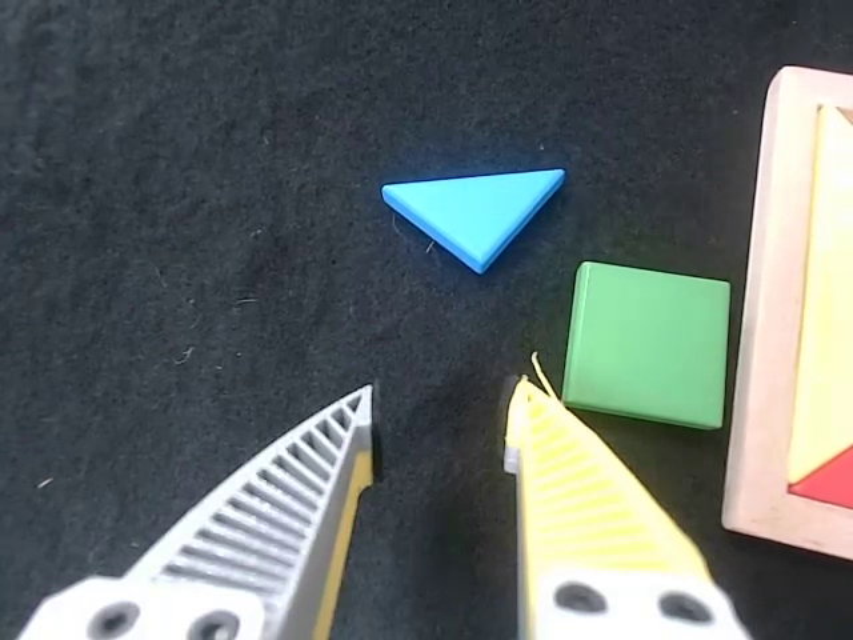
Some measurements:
For someone standing opposite the camera and facing it, is the green square to their right or left of the blue triangle?
Answer:
left
When swapping the blue triangle and the green square, which object travels toward the right of the frame: the green square or the blue triangle?
Answer:
the blue triangle
